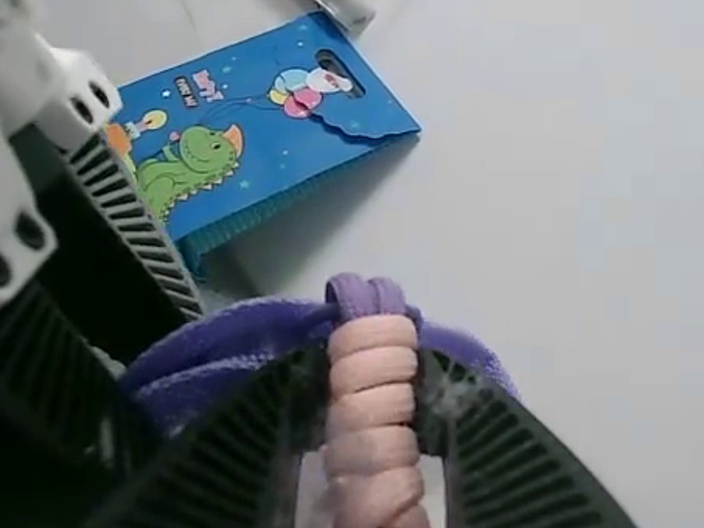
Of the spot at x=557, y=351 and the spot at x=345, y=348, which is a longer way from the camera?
the spot at x=557, y=351
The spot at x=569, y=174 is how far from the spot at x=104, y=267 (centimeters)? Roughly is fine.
about 45 centimetres
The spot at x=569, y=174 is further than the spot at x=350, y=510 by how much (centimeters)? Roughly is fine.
about 43 centimetres
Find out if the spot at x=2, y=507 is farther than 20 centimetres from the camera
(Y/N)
N
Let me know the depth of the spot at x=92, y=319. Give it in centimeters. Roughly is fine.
about 14 centimetres
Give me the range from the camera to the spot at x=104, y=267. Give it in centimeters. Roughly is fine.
about 14 centimetres
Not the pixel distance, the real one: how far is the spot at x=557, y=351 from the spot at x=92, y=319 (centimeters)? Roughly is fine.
about 43 centimetres
